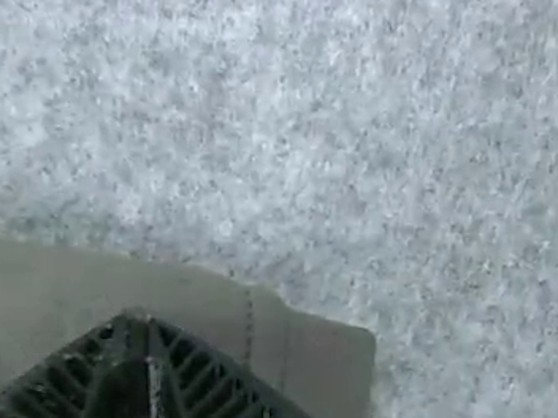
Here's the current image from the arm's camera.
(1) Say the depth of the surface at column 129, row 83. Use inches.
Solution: Along the camera's viewing axis, the surface at column 129, row 83 is 5.7 inches out.
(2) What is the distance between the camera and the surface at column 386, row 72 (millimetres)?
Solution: The surface at column 386, row 72 is at a depth of 156 millimetres.
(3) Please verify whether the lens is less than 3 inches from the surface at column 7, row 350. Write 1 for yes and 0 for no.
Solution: 0
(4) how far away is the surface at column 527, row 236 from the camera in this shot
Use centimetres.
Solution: The distance from the camera to the surface at column 527, row 236 is 16.0 centimetres.
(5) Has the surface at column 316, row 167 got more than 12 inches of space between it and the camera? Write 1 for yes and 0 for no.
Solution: 0
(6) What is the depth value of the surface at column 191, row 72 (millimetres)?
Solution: The surface at column 191, row 72 is at a depth of 148 millimetres.
